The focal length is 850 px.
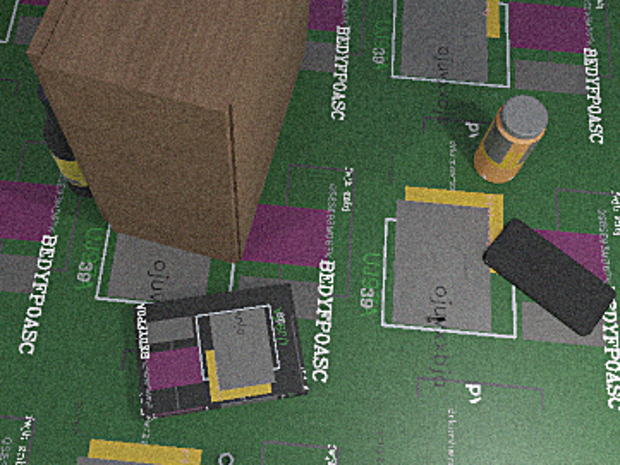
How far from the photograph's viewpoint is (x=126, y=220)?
1.029m

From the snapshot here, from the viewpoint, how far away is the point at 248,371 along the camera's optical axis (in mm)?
1009

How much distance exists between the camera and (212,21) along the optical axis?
72.3 cm

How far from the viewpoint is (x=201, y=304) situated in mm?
1033

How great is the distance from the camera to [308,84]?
1173 mm

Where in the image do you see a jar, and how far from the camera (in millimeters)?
[510, 138], 1020 millimeters

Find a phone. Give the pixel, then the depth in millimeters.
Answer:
(550, 277), 1089 millimeters

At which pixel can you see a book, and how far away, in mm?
[218,350], 1015 mm

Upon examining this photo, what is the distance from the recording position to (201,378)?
3.291 ft

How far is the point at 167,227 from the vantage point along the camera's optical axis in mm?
1012

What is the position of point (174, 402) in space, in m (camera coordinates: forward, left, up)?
(0.992, 0.158, -0.194)

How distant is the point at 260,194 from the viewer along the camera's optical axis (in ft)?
3.624
